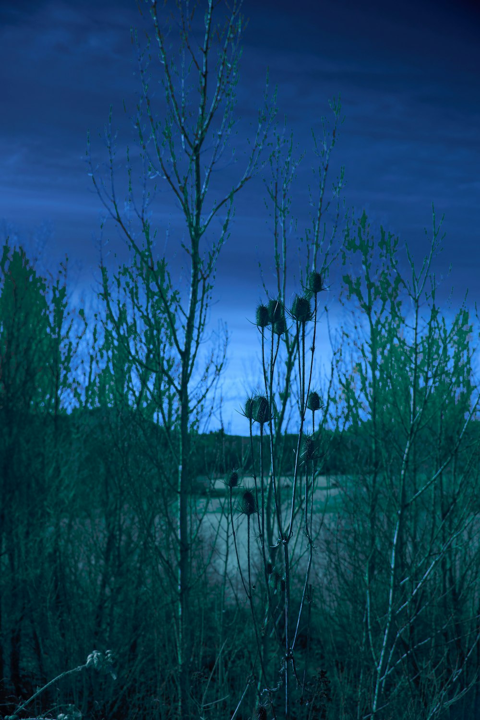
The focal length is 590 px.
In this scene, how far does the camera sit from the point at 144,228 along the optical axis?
5172 millimetres

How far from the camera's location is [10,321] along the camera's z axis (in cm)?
1142

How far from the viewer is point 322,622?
32.5 feet

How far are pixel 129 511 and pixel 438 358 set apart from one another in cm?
553

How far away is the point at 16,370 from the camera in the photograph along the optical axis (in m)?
10.2

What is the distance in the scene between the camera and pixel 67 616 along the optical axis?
8672mm

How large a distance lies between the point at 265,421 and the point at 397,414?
6.89 metres

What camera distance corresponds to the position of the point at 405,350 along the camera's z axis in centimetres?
841

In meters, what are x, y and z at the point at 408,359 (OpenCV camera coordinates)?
(2.45, -0.01, 8.52)

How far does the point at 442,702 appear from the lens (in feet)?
19.9

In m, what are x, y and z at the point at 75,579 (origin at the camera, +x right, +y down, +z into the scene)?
(-2.49, 3.32, 8.84)

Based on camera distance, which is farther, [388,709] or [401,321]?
[401,321]

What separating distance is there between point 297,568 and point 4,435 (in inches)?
236

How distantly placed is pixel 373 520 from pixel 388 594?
4.78ft

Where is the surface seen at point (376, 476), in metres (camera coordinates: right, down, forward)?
(2.01, 1.72, 8.63)

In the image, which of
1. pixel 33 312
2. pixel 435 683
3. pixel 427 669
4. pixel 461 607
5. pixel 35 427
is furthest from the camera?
pixel 33 312

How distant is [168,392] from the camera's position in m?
9.16

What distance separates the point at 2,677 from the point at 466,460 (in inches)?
327

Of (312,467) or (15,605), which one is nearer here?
(312,467)

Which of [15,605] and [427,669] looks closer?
[427,669]

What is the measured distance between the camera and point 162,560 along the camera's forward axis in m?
5.06

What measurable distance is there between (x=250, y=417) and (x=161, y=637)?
6395mm

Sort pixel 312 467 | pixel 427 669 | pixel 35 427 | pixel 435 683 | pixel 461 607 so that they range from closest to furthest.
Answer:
pixel 312 467
pixel 435 683
pixel 427 669
pixel 461 607
pixel 35 427
